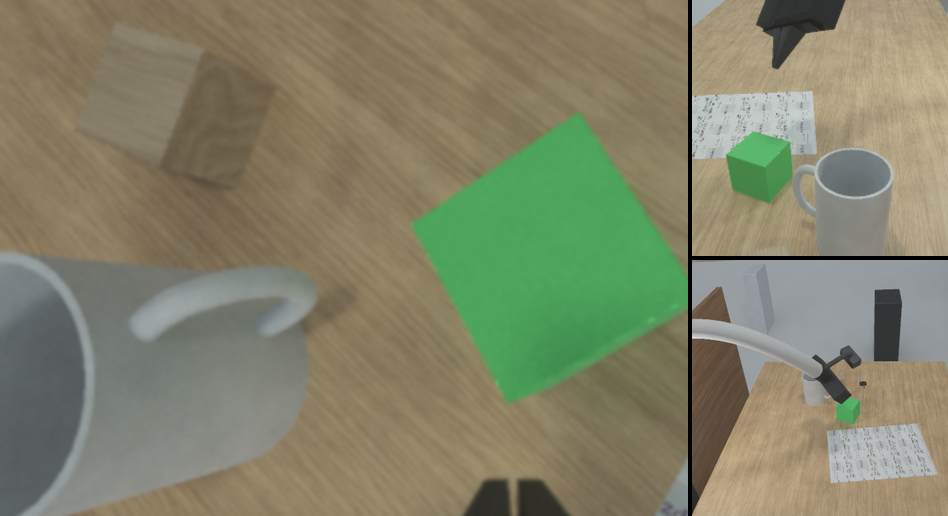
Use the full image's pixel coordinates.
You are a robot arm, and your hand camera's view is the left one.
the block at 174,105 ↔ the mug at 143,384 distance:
11 cm
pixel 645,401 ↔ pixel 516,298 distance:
8 cm
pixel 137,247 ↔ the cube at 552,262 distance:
22 cm
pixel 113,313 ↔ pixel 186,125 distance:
9 cm
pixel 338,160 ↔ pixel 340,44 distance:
5 cm
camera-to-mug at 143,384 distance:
22 cm
